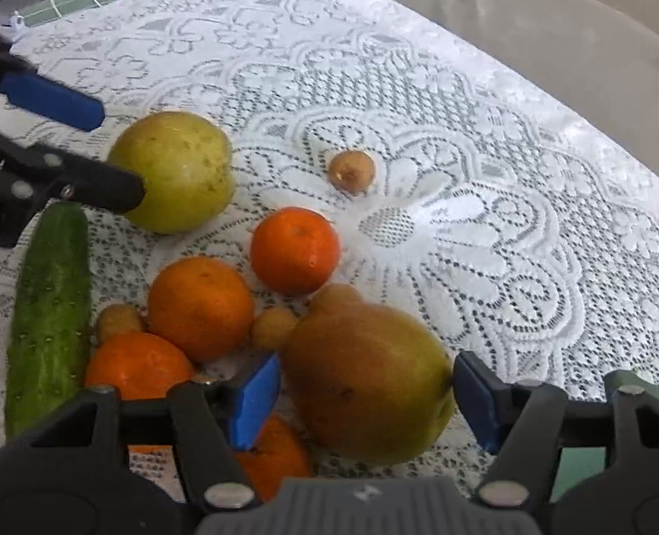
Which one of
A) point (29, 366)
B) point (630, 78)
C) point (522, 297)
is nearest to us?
point (29, 366)

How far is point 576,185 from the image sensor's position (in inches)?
13.03

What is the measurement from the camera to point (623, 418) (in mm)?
71

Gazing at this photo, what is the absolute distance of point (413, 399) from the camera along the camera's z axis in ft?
0.443

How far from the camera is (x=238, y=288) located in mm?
198

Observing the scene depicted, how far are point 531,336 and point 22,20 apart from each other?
0.566 m

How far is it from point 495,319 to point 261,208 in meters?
0.148

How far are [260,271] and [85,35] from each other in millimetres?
365

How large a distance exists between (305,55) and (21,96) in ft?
0.917

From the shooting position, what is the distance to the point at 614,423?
0.235 feet

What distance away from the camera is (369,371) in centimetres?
13.6

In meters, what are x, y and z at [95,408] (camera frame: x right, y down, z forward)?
(-0.046, 0.027, 0.080)

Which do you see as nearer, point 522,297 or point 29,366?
point 29,366

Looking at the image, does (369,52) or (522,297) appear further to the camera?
(369,52)

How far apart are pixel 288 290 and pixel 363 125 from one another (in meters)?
0.170

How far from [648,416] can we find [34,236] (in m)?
0.247

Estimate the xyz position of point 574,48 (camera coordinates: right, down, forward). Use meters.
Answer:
(0.326, -0.295, 0.517)

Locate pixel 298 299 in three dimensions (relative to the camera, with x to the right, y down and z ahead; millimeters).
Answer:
(-15, 16, 234)

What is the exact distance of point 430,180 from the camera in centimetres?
30.4

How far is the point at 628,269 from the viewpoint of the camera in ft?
0.922

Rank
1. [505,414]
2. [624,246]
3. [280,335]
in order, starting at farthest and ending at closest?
1. [624,246]
2. [280,335]
3. [505,414]

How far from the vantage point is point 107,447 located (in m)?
0.066

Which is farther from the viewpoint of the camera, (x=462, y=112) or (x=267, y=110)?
(x=462, y=112)
